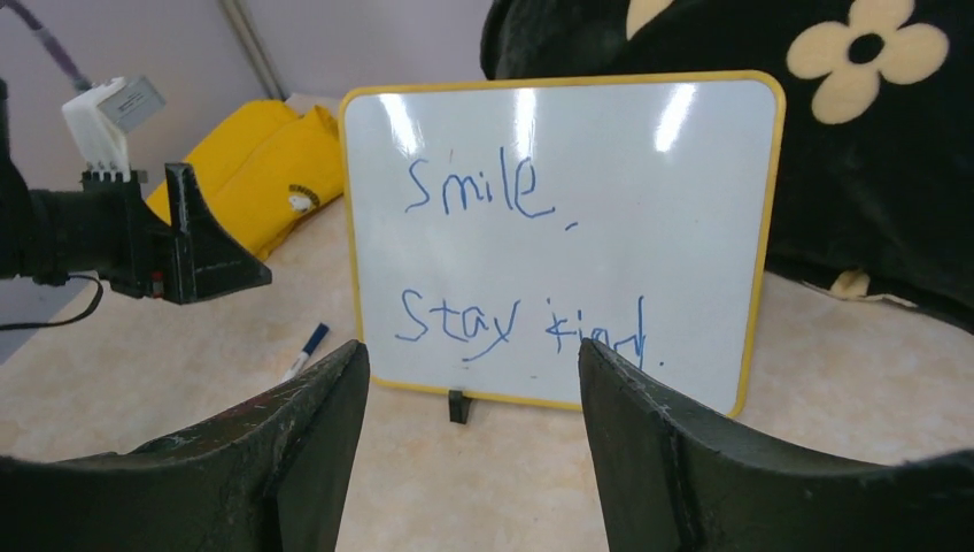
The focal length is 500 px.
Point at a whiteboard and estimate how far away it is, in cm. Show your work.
Position in the image: (559, 198)
Opposite edges: (352, 258), (765, 242)
Apparent size = sqrt((765 - 352)**2 + (258 - 242)**2) = 413 px
True size ~ 34.6 cm
Depth = focal length * true size / apparent size = 500 * 34.6 / 413 = 41.9 cm
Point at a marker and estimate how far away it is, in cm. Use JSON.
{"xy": [319, 334], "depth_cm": 56.4}
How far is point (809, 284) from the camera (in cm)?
52.1
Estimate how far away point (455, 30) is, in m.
0.726
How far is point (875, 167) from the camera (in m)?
0.413
